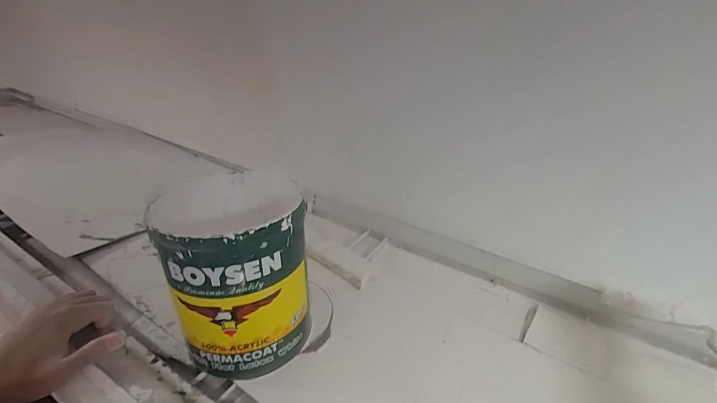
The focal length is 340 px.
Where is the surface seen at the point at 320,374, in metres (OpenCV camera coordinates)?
(-0.047, 0.212, 0.421)

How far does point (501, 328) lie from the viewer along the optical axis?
518 mm

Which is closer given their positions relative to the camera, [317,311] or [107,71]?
[317,311]

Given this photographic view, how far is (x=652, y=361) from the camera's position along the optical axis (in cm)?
48.0

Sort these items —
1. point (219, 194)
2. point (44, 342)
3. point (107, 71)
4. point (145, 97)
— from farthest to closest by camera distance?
1. point (145, 97)
2. point (107, 71)
3. point (219, 194)
4. point (44, 342)

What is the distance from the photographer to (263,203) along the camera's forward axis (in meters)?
0.503

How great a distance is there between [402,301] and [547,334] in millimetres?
221

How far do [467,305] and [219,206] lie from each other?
41.5 cm

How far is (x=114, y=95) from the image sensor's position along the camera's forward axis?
0.927 metres

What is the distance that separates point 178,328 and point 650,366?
64.8 cm

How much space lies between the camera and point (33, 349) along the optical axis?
0.338 meters

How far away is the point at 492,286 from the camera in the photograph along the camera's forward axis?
2.054 feet

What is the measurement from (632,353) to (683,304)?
9.7cm

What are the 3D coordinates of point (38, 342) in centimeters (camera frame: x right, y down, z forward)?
(-31.8, 14.0, 34.2)

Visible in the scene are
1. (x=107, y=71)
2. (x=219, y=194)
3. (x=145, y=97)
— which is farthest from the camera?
(x=145, y=97)

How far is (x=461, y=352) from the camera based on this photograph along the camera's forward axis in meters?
0.465

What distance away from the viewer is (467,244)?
2.050 ft

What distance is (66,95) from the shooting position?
37.74 inches

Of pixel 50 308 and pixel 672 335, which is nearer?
pixel 50 308

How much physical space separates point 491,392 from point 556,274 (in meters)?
0.257

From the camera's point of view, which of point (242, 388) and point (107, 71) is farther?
point (107, 71)

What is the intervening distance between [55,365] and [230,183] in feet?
0.839

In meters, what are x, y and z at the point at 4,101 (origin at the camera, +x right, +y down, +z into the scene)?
(-1.055, -0.299, 1.024)
